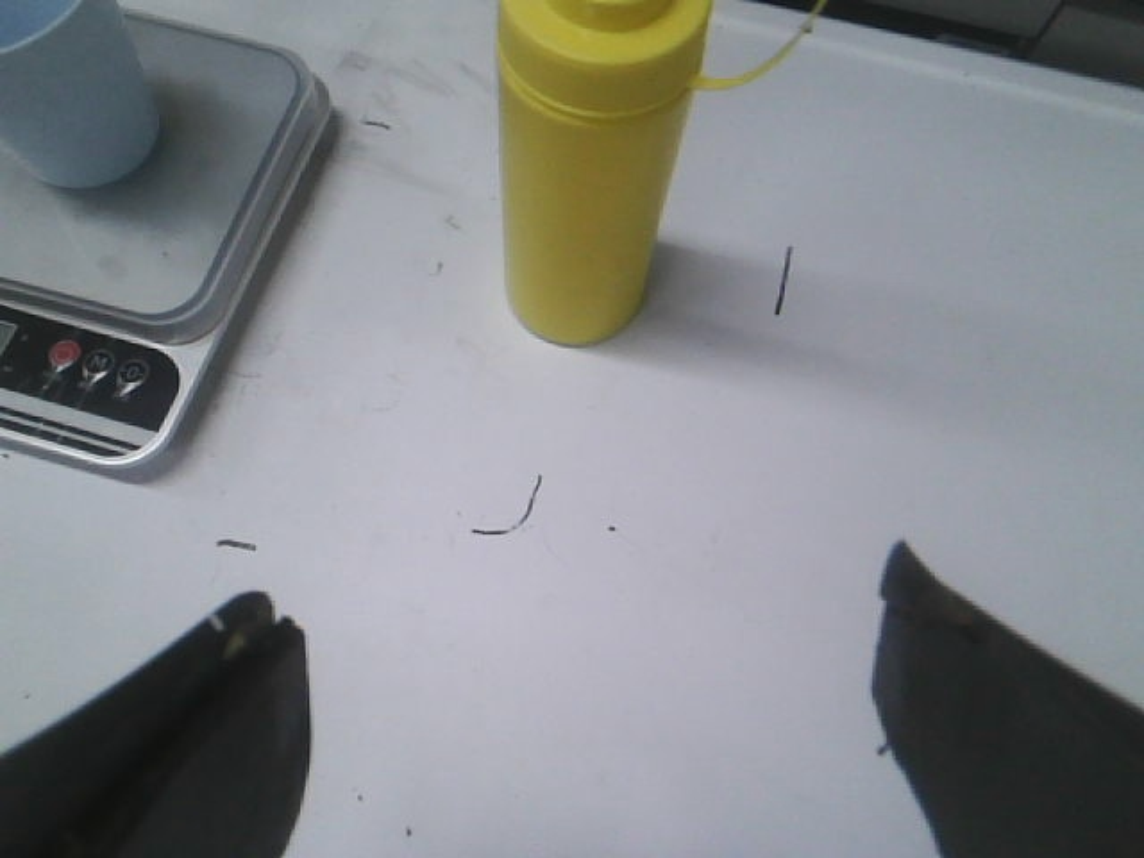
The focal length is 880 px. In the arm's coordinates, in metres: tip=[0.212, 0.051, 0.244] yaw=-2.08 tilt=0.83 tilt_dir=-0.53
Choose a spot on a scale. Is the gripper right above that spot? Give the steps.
Scale: pixel (126, 276)
Spot straight below the gripper: (573, 783)
Gap right in the picture ≈ -0.173 m
Gap up in the picture ≈ 0.183 m
Picture right, in the arm's axes = (cos(yaw), sin(yaw)) = (cos(-2.08), sin(-2.08)) = (-0.487, -0.873)
Picture up, in the arm's axes = (-sin(yaw), cos(yaw)) = (0.873, -0.487)
Move = gap right × picture right + gap up × picture up = -0.173 × (-0.487, -0.873) + 0.183 × (0.873, -0.487) = (0.244, 0.062) m
Target = tip + move = (0.212, 0.051) + (0.244, 0.062) = (0.456, 0.113) m
Length of the move = √(0.244² + 0.062²) = 0.252 m
Lined up (within 0.02 m)? 0.252 ≥ 0.02, so no
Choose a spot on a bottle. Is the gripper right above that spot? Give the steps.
Bottle: pixel (597, 72)
Spot straight below the gripper: (573, 783)
Gap right in the picture ≈ 0.008 m
Gap up in the picture ≈ 0.168 m
Picture right, in the arm's axes = (cos(yaw), sin(yaw)) = (cos(-2.08), sin(-2.08)) = (-0.487, -0.873)
Picture up, in the arm's axes = (-sin(yaw), cos(yaw)) = (0.873, -0.487)
Move = gap right × picture right + gap up × picture up = 0.008 × (-0.487, -0.873) + 0.168 × (0.873, -0.487) = (0.143, -0.089) m
Target = tip + move = (0.212, 0.051) + (0.143, -0.089) = (0.355, -0.038) m
Length of the move = √(0.143² + (-0.089)²) = 0.168 m
Lined up (within 0.02 m)? 0.168 ≥ 0.02, so no
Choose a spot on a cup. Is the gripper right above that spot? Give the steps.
Cup: pixel (77, 106)
Spot straight below the gripper: (573, 783)
Gap right in the picture ≈ -0.174 m
Gap up in the picture ≈ 0.217 m
Picture right, in the arm's axes = (cos(yaw), sin(yaw)) = (cos(-2.08), sin(-2.08)) = (-0.487, -0.873)
Picture up, in the arm's axes = (-sin(yaw), cos(yaw)) = (0.873, -0.487)
Move = gap right × picture right + gap up × picture up = -0.174 × (-0.487, -0.873) + 0.217 × (0.873, -0.487) = (0.274, 0.046) m
Target = tip + move = (0.212, 0.051) + (0.274, 0.046) = (0.486, 0.097) m
Length of the move = √(0.274² + 0.046²) = 0.278 m
Lined up (within 0.02 m)? 0.278 ≥ 0.02, so no
